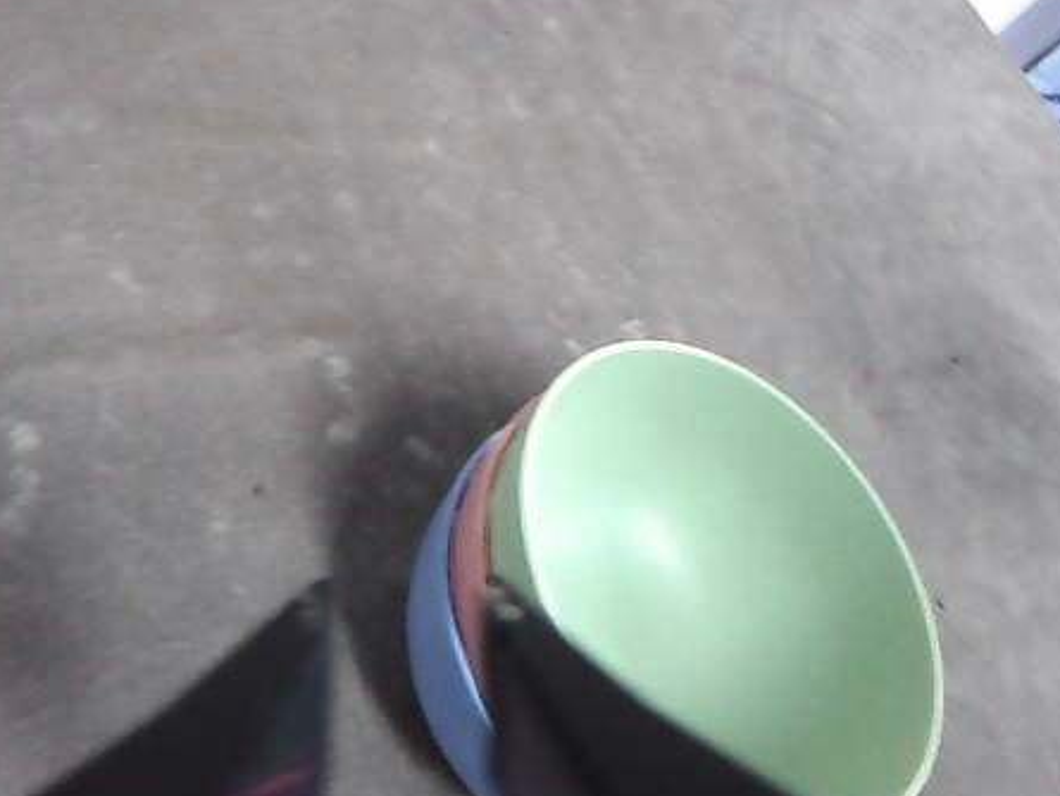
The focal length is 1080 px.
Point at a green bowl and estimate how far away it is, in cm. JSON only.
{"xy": [680, 513], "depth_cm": 38.7}
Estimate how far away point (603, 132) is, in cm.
59.8
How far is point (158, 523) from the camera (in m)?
0.356
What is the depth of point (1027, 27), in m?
1.009
